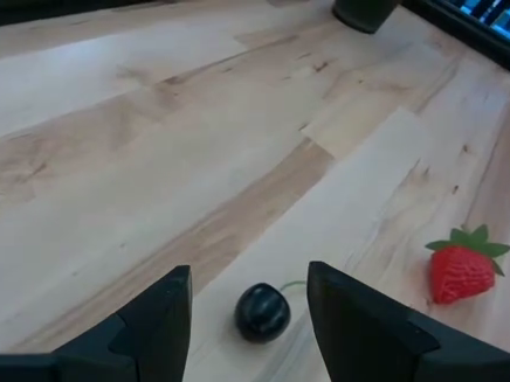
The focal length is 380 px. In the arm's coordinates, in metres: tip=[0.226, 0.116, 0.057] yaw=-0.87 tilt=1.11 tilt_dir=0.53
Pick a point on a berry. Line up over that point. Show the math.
Berry: at (261, 312)
Where the gripper would land: (184, 364)
Error right in the image ≈ 0.029 m
Error up in the image ≈ 0.020 m
Image right, in the arm's axes = (cos(yaw), sin(yaw)) = (cos(-0.87), sin(-0.87)) = (0.645, -0.764)
Image up, in the arm's axes = (-sin(yaw), cos(yaw)) = (0.764, 0.645)
Move = error right * image right + error up * image up = 0.029 * (0.645, -0.764) + 0.020 * (0.764, 0.645) = (0.034, -0.009) m
Goal = tip + move = (0.226, 0.116) + (0.034, -0.009) = (0.260, 0.107) m
Length of the move = sqrt(0.034^2 + (-0.009)^2) = 0.035 m
Already lined up (within 0.02 m)? 0.035 >= 0.02, so no
